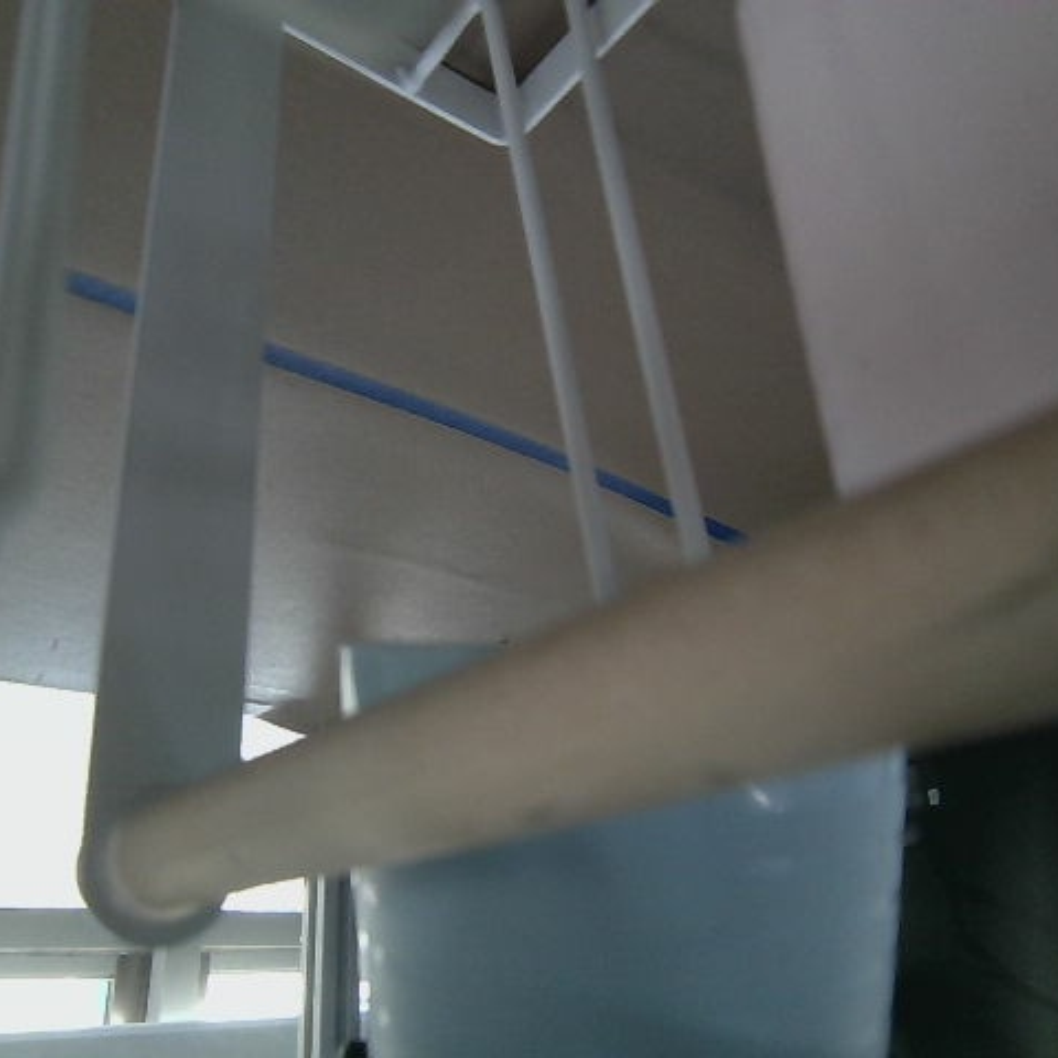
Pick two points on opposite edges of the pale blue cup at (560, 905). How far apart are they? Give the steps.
True size ≈ 6.1 cm
Edge pixels: (358, 905), (895, 905)
Apparent size = 895 - 358 = 537 px
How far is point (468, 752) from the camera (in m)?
0.07
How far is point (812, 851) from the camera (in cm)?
10.5
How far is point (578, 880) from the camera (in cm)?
10.3
